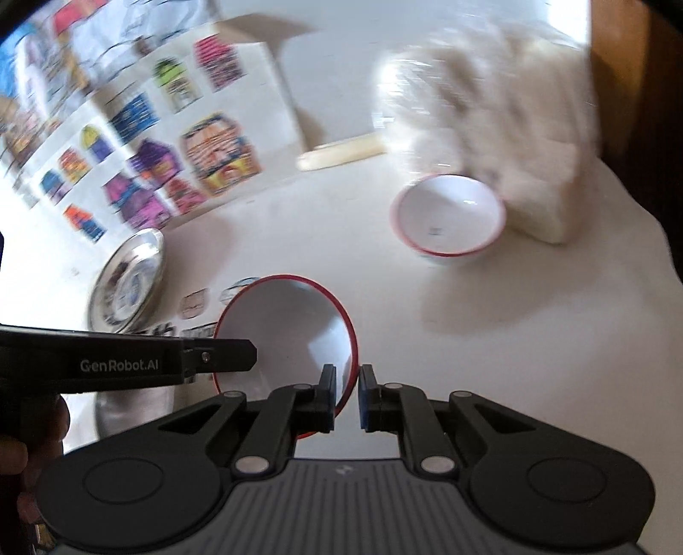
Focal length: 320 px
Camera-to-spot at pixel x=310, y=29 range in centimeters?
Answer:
23 centimeters
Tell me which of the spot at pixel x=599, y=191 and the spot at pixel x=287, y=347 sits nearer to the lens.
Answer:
the spot at pixel x=287, y=347
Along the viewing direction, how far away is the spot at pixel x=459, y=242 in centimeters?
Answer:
26 centimeters
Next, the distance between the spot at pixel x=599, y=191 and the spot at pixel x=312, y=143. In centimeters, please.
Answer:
33 centimeters
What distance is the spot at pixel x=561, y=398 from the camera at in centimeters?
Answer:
17 centimeters
